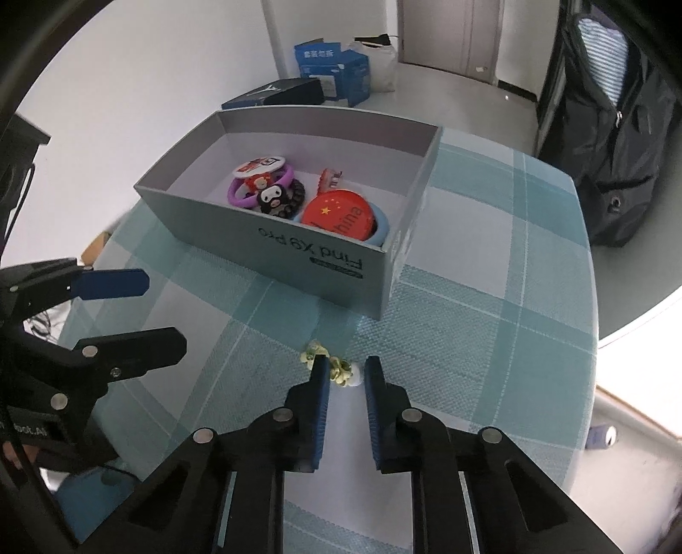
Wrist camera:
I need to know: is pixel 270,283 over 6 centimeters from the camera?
Yep
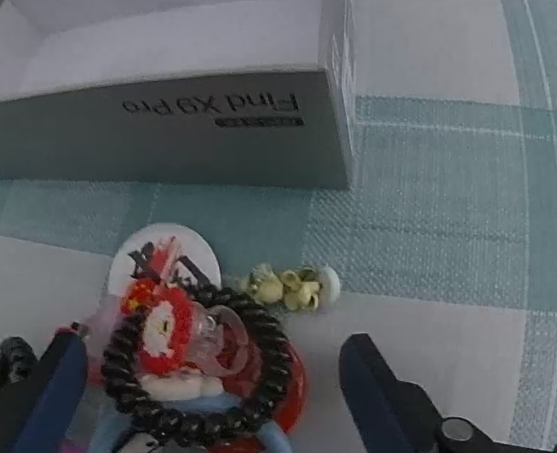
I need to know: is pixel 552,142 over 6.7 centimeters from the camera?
Yep
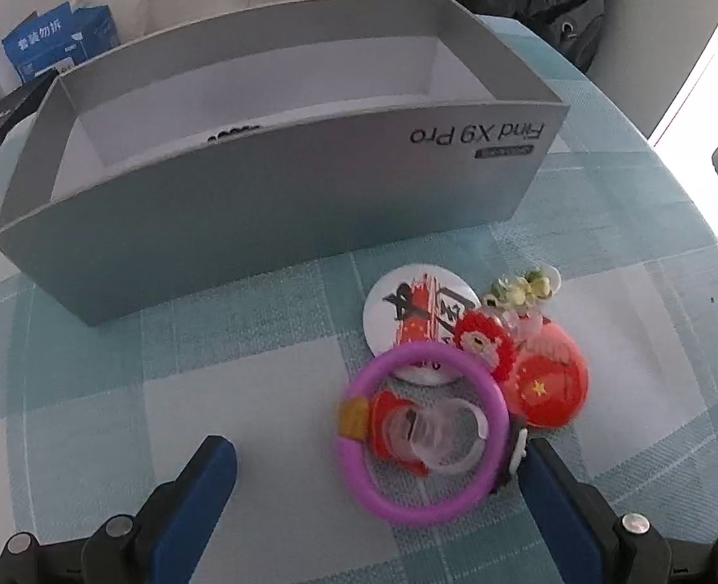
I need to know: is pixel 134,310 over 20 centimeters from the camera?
Nope
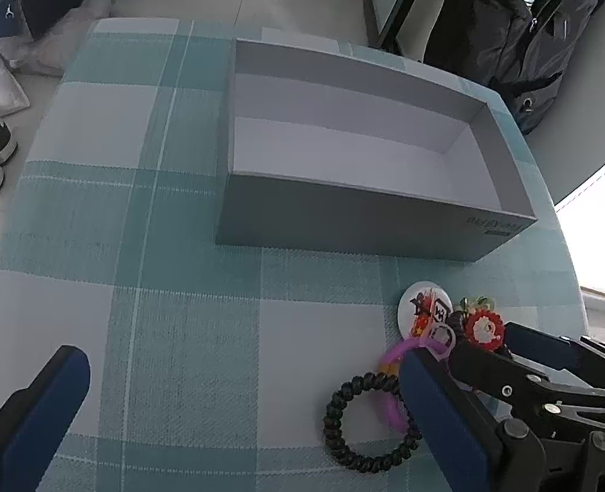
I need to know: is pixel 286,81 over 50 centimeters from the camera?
Nope
